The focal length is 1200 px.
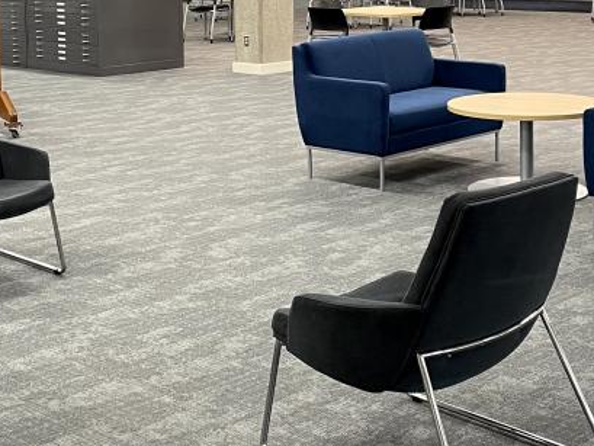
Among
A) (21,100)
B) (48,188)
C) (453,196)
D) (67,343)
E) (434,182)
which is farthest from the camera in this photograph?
(21,100)

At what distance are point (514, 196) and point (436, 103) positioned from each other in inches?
180

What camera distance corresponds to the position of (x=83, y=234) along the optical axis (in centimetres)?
634

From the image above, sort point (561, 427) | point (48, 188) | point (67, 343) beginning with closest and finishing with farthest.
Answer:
point (561, 427) < point (67, 343) < point (48, 188)

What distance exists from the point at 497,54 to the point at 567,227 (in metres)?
12.0

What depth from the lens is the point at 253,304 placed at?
5.12m

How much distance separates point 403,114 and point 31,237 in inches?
92.8

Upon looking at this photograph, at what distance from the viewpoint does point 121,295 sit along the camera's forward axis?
5.29 metres

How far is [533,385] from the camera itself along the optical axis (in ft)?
13.6

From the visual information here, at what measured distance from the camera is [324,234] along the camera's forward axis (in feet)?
20.6

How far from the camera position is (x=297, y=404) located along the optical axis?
4037 mm

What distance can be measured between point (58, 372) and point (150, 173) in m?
3.67

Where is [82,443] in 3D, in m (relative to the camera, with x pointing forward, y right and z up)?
(3.77, -0.67, -0.68)

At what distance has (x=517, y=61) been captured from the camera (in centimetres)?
1410

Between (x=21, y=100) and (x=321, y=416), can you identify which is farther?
(x=21, y=100)

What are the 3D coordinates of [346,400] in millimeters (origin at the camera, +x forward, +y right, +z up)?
(4065, 166, -595)

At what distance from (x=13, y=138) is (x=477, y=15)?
578 inches

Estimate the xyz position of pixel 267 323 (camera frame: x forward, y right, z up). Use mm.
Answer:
(4876, -117, -404)

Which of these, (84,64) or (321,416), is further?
(84,64)

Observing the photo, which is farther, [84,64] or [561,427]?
[84,64]

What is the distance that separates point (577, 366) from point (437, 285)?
4.95ft

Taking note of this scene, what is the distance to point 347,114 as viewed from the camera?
7327mm

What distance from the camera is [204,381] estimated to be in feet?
14.0
